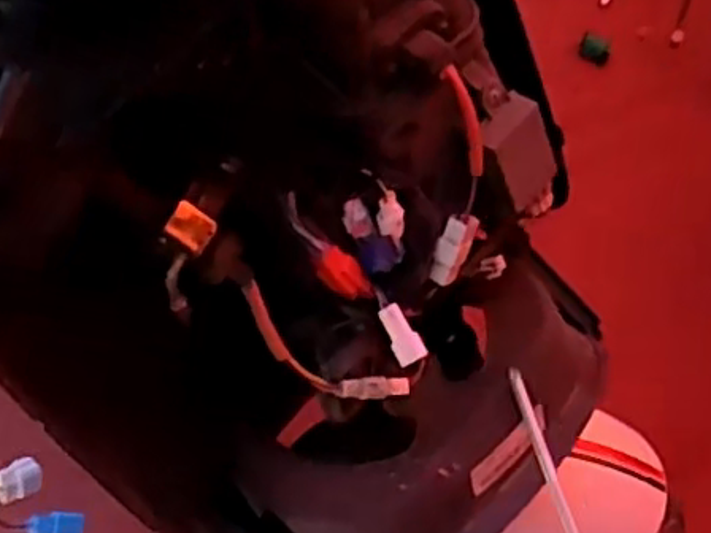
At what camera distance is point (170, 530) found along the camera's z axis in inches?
29.30

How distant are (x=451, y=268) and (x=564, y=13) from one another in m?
1.120

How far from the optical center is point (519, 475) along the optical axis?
0.747 m

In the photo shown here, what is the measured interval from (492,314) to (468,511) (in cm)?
15.2

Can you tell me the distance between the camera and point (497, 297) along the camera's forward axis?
2.412ft

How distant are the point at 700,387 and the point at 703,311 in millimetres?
156

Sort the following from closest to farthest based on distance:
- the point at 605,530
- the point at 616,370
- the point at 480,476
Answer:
the point at 480,476 → the point at 605,530 → the point at 616,370

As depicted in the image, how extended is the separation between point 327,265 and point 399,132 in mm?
94

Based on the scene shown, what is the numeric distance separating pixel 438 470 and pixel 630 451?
0.325 meters

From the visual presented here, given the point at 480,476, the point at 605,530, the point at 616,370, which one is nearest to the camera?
the point at 480,476

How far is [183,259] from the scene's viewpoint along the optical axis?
508 mm

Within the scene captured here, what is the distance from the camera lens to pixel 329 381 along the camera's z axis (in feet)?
2.004

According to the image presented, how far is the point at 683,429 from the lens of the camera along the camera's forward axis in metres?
1.860

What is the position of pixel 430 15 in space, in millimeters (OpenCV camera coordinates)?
(43, -143, 557)

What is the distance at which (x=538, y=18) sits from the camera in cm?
159.4

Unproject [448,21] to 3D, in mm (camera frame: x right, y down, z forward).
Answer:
(54, -143, 568)

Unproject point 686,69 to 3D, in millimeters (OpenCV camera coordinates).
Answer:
(532, -317, 1556)

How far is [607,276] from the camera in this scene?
6.016 feet

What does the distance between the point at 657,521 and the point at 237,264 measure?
562 mm

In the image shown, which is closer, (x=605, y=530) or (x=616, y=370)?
(x=605, y=530)

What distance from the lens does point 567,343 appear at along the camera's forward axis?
2.522ft
